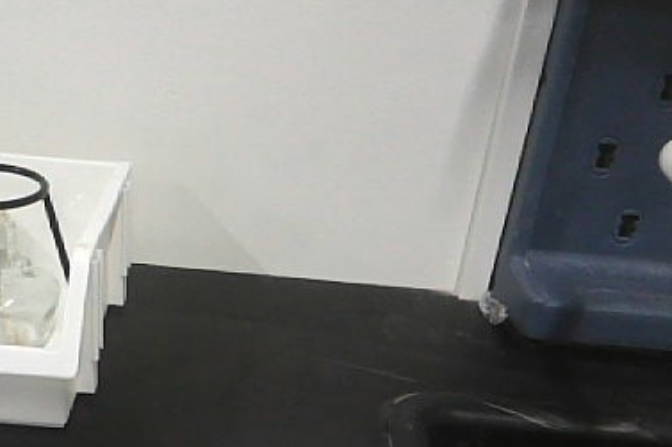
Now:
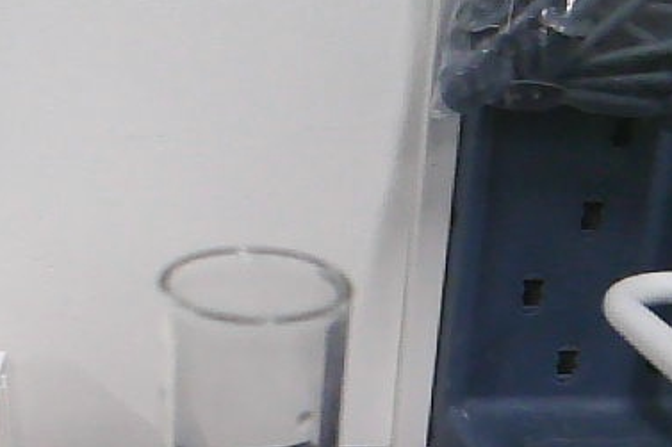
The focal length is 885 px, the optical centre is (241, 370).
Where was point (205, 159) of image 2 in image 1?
[321, 3]
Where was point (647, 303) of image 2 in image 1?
out of view
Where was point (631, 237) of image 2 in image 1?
out of view
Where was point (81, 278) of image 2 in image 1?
[198, 106]
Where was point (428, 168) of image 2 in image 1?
[525, 28]
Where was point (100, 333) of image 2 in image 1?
[210, 159]
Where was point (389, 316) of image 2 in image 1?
[470, 168]
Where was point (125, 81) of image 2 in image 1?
out of view
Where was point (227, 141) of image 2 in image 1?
out of view
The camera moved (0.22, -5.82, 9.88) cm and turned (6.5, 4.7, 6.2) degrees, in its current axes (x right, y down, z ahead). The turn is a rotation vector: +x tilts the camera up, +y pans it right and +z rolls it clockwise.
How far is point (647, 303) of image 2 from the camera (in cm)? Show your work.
Same point in image 1: out of view, so can't triangulate
Depth by eye ≈ 50.2 cm
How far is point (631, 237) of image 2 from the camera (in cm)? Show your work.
Same point in image 1: out of view, so can't triangulate
Depth by eye ≈ 62.8 cm
